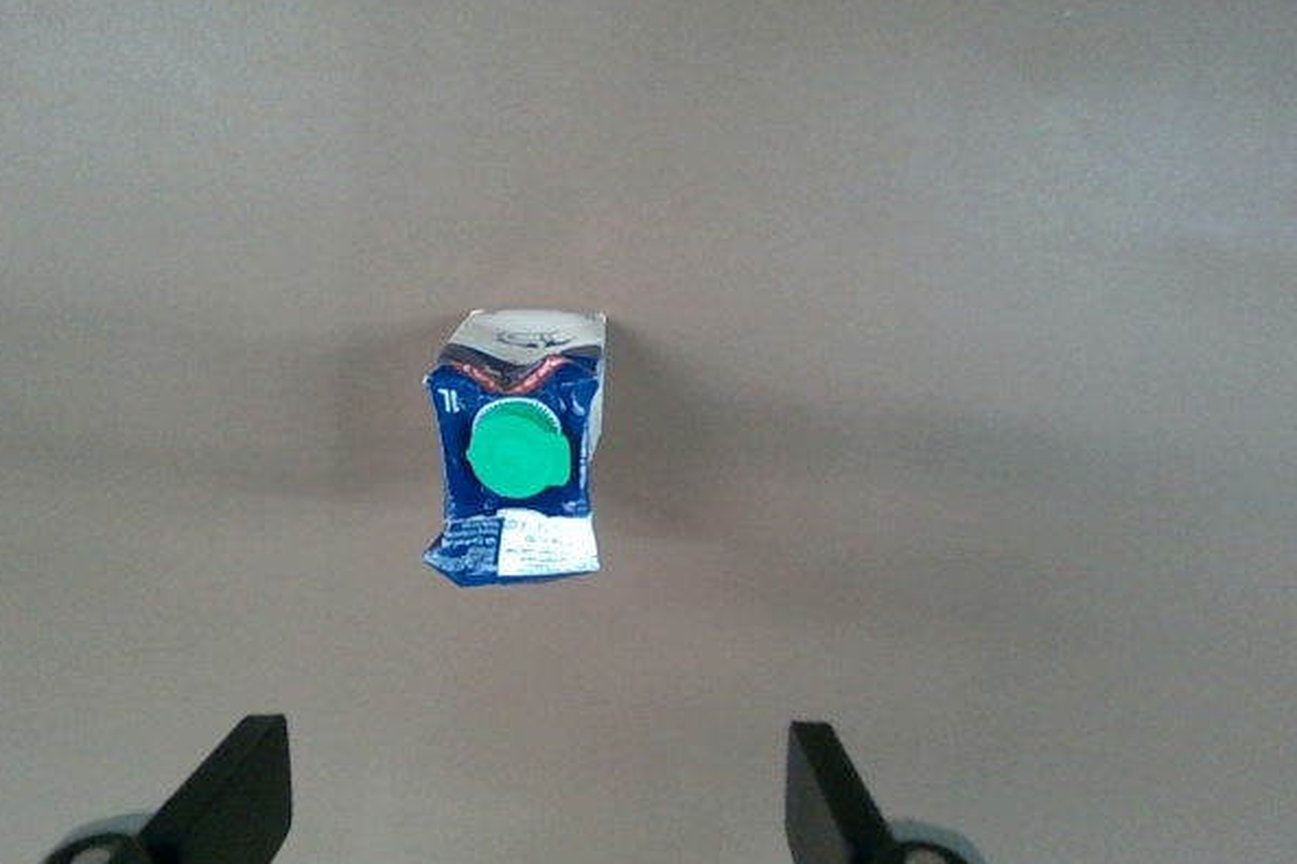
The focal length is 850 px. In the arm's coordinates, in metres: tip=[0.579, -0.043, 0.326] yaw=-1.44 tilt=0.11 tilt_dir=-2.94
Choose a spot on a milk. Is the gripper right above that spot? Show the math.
Milk: at (515, 471)
Going straight down, the gripper lands at: (566, 497)
Offset right in the image ≈ -0.019 m
Offset up in the image ≈ 0.013 m
Image right, in the arm's axes = (cos(yaw), sin(yaw)) = (cos(-1.44), sin(-1.44)) = (0.130, -0.991)
Image up, in the arm's axes = (-sin(yaw), cos(yaw)) = (0.991, 0.130)
Move = offset right × image right + offset up × image up = -0.019 × (0.130, -0.991) + 0.013 × (0.991, 0.130) = (0.010, 0.021) m
Target = tip + move = (0.579, -0.043) + (0.010, 0.021) = (0.589, -0.022) m
Distance to move = √(0.010² + 0.021²) = 0.023 m
Lined up (within 0.02 m)? 0.023 ≥ 0.02, so no
